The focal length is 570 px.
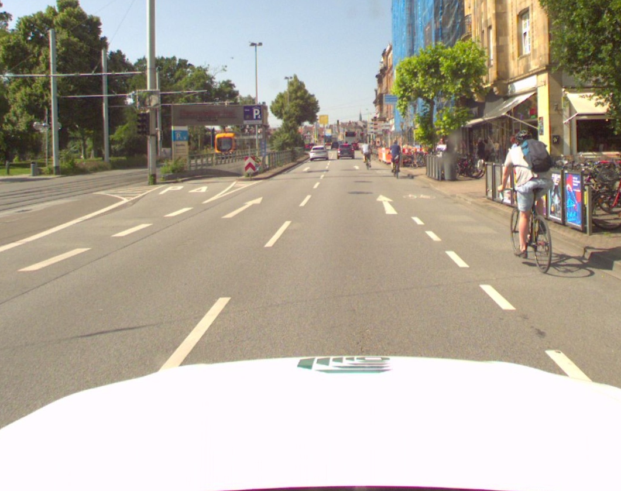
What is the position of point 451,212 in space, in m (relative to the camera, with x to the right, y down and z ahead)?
(3.27, -0.78, 13.01)

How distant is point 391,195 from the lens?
17.1 m

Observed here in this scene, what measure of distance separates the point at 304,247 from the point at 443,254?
81.2 inches

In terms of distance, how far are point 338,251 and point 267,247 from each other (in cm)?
118

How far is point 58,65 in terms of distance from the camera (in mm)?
47299

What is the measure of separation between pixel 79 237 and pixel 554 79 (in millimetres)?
18381

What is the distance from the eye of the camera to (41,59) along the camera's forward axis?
1876 inches

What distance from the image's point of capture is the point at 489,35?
27606 mm

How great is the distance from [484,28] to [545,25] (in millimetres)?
7008

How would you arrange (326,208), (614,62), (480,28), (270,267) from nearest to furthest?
(270,267) → (326,208) → (614,62) → (480,28)

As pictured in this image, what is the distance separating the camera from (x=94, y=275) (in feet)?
25.3

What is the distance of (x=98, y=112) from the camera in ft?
171

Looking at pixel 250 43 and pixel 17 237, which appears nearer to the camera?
pixel 17 237

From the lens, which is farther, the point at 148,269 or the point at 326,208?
the point at 326,208

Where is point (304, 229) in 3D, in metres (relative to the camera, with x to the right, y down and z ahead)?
(-0.10, -0.33, 10.77)

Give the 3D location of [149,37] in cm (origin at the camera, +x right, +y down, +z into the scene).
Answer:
(-754, -960, 2573)

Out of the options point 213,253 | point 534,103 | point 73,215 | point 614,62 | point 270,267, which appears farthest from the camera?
point 534,103

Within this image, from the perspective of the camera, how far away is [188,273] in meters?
7.49

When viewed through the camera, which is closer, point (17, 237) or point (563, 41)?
point (17, 237)

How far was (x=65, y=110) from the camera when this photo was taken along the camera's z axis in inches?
1904

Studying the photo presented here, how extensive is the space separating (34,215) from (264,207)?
664 centimetres

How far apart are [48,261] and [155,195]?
11.8 meters

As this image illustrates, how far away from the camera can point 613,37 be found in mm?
17069
